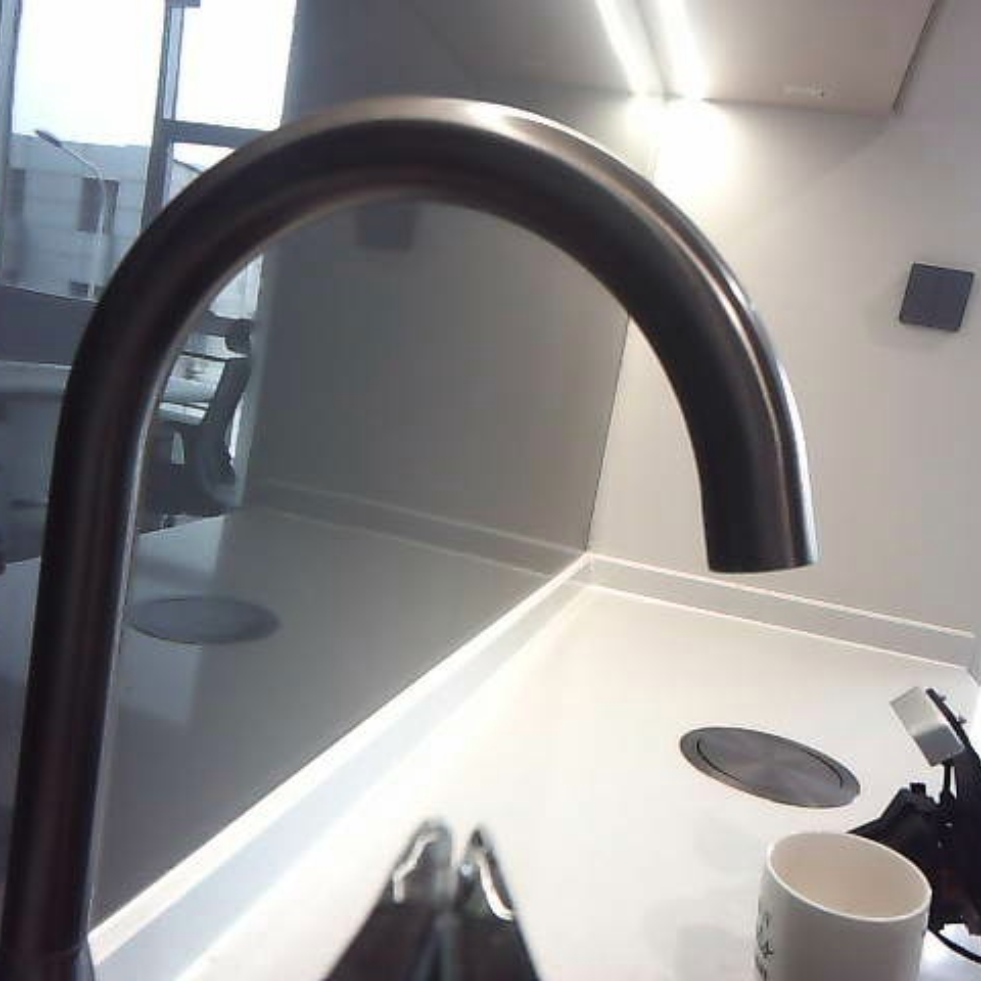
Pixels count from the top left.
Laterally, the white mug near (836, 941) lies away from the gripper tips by 15.3 cm to the right.
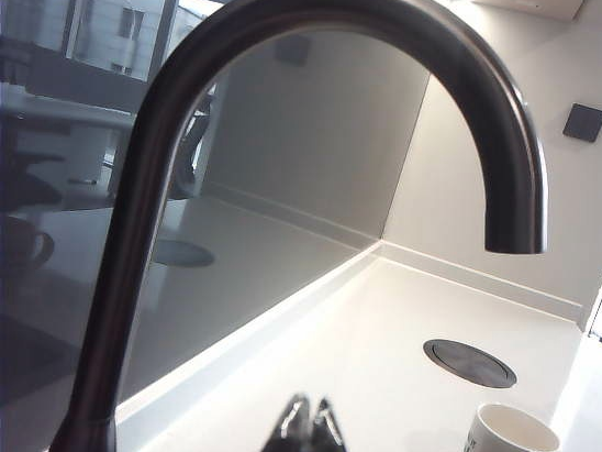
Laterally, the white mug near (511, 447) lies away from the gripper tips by 14.9 cm to the right.
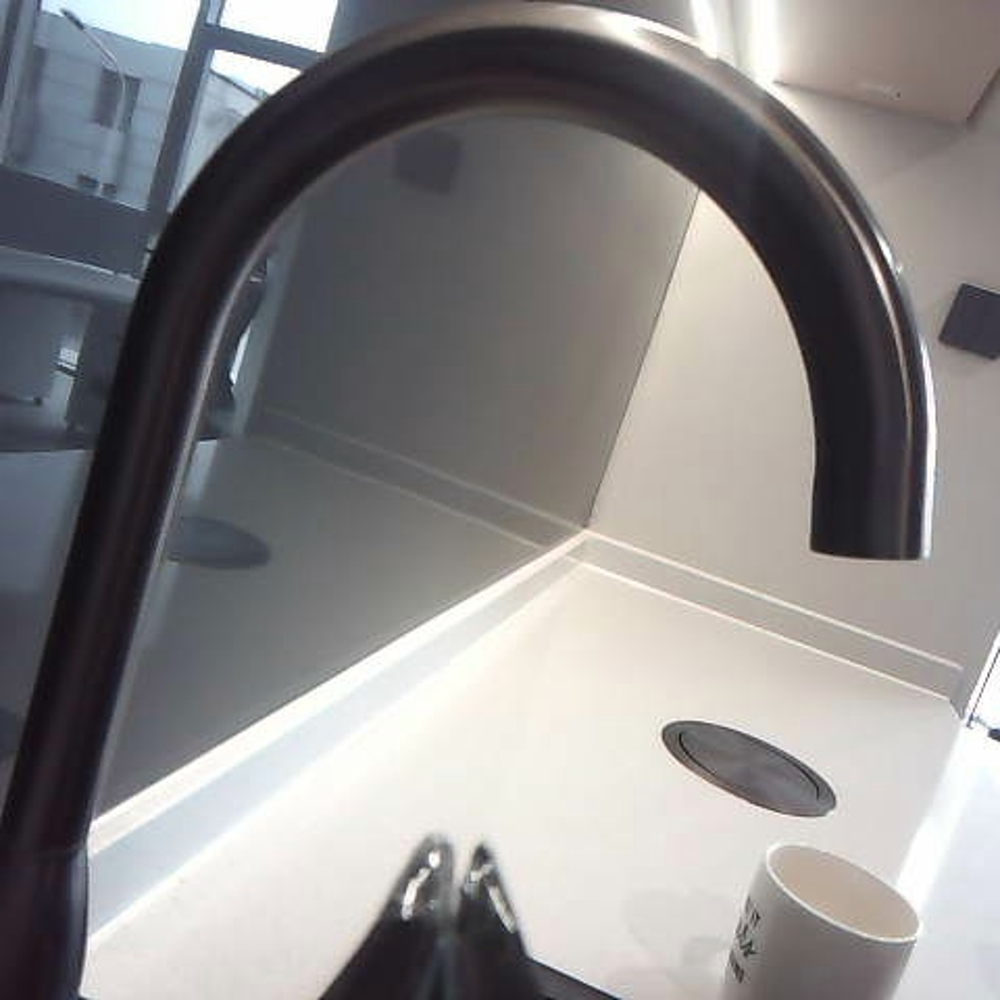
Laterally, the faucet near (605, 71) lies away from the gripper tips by 1.9 cm to the right.
